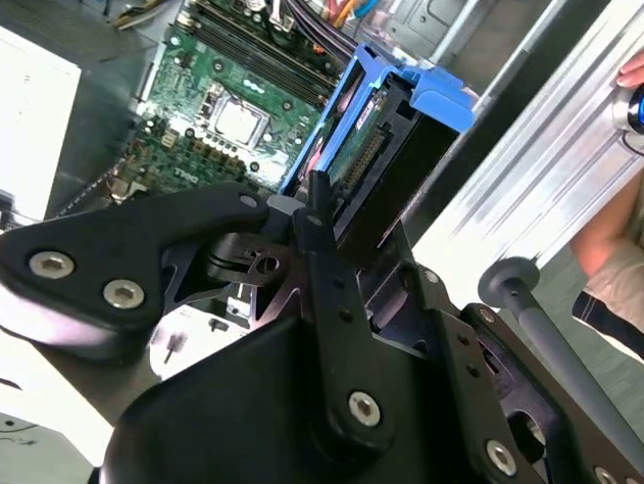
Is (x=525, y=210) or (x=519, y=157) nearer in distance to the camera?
(x=519, y=157)

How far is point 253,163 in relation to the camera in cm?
43.3

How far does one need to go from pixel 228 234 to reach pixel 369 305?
0.056 m

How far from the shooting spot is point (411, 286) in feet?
0.401

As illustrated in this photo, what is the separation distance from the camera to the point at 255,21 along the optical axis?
35.7cm

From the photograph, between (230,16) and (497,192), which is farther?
(497,192)

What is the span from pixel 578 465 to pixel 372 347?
47 mm

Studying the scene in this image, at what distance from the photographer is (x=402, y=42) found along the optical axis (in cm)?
38.7

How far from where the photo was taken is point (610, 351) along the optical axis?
1.868m

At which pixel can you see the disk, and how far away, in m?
[388, 135], 0.128 m

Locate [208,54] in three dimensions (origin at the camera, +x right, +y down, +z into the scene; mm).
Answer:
(-107, -177, 378)

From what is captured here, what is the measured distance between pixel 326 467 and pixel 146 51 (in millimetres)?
400

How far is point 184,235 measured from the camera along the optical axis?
0.089 meters

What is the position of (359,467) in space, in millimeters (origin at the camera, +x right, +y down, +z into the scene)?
(6, 35, 63)

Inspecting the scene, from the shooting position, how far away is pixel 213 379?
6.6cm

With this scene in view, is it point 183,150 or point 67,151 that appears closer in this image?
point 67,151

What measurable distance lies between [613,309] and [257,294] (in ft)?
2.057

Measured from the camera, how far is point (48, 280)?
6.3 cm
